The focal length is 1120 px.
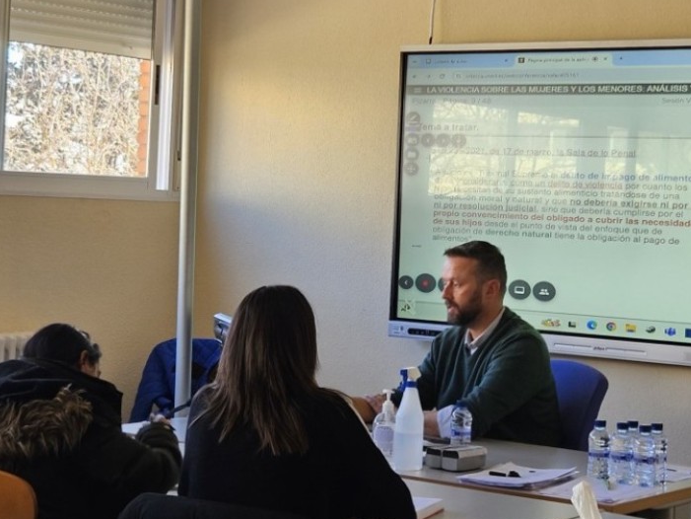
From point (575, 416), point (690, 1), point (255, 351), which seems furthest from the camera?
point (690, 1)

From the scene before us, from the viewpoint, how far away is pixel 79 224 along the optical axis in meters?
5.29

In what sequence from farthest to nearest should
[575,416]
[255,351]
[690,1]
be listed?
[690,1]
[575,416]
[255,351]

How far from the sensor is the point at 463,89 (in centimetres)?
498

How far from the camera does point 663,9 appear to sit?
4.53m

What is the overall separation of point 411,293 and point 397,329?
0.18 m

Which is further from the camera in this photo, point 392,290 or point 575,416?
point 392,290

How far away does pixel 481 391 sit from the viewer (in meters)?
3.47

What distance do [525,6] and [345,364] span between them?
6.07 feet

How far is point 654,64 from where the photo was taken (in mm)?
4536

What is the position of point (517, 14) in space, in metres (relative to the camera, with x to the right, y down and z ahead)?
(0.75, -1.06, 4.87)

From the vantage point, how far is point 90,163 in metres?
5.40

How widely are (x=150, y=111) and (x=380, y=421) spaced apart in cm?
285

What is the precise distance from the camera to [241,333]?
242 centimetres

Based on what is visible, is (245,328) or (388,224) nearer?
(245,328)

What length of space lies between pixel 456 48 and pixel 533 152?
0.58 meters

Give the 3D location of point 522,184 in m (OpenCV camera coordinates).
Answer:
(0.77, -0.33, 4.85)

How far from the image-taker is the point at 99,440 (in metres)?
2.69

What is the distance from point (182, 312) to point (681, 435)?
83.3 inches

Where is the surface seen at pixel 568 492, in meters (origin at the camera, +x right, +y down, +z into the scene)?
(0.55, 0.58, 2.79)

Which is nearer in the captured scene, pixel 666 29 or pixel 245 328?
pixel 245 328

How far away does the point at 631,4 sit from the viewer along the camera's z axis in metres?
4.60

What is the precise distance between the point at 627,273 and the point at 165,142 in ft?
7.96
